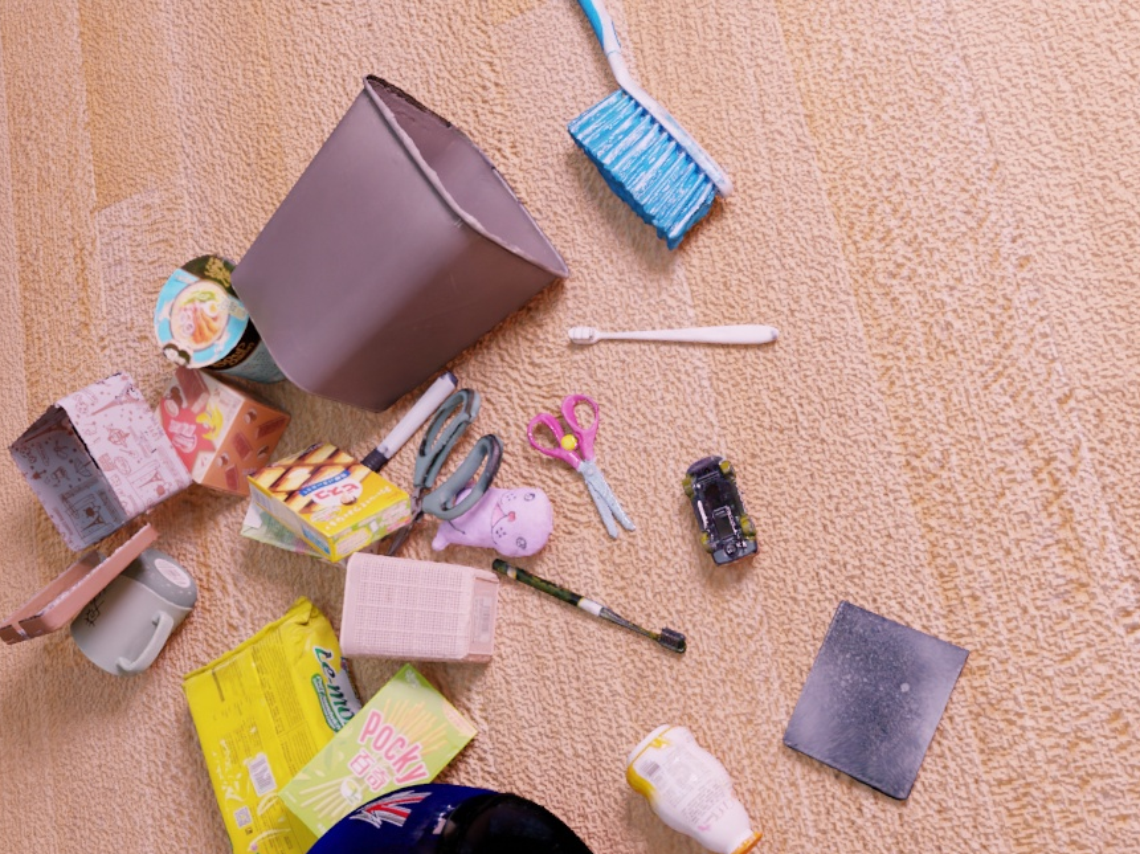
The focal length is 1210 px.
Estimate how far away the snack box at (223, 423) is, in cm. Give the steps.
Edge pixels: (159, 405), (269, 460)
Actual span across the line of sight ≈ 12.1 cm
Apparent span = √((269 − 159)² + (460 − 405)²) = 123 px
Distance from the camera = focal length × actual span / apparent span = 1210 × 12.1 / 123 = 119.0 cm
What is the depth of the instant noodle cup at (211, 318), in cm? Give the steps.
Edge pixels: (205, 254), (263, 382)
Actual span across the line of sight ≈ 13.6 cm
Apparent span = √((263 − 205)² + (382 − 254)²) = 141 px
Distance from the camera = focal length × actual span / apparent span = 1210 × 13.6 / 141 = 116.7 cm
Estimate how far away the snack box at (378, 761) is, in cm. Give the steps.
Edge pixels: (309, 830), (443, 695)
Actual span across the line of sight ≈ 16.0 cm
Apparent span = √((443 − 309)² + (830 − 695)²) = 190 px
Distance from the camera = focal length × actual span / apparent span = 1210 × 16.0 / 190 = 101.9 cm
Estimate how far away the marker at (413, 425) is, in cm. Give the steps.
Edge pixels: (454, 375), (369, 468)
Actual span across the line of sight ≈ 11.6 cm
Apparent span = √((454 − 369)² + (468 − 375)²) = 126 px
Distance from the camera = focal length × actual span / apparent span = 1210 × 11.6 / 126 = 111.4 cm
